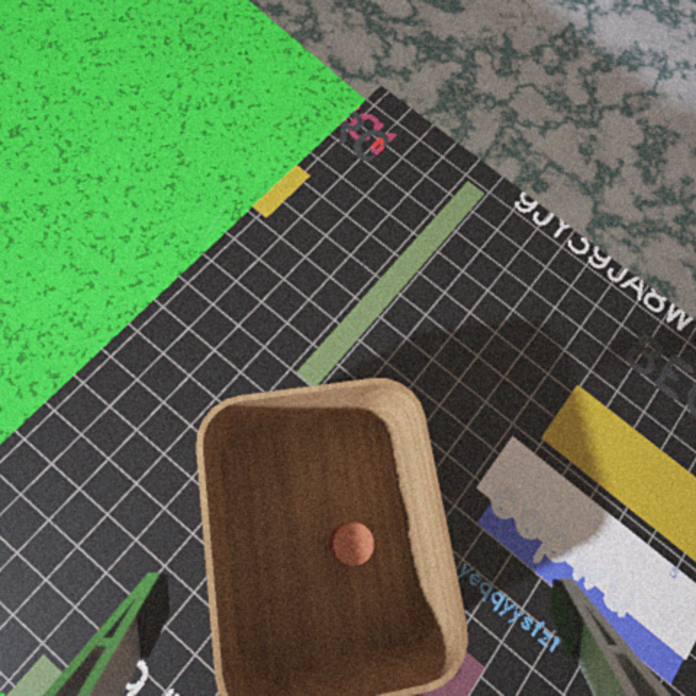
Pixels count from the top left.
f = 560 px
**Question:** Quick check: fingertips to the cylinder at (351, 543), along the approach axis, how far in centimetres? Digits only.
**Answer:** 12.7

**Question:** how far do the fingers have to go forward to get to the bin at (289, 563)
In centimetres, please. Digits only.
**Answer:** 14.6

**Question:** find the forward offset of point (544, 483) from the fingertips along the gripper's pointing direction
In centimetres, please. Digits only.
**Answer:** 19.1

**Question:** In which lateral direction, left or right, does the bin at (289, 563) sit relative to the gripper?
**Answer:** left

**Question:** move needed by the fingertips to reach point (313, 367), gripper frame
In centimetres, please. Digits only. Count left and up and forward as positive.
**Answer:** +3.0, +1.1, +20.9

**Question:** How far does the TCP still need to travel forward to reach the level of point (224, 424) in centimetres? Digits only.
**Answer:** 13.6

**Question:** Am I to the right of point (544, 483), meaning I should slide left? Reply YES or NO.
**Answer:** NO.

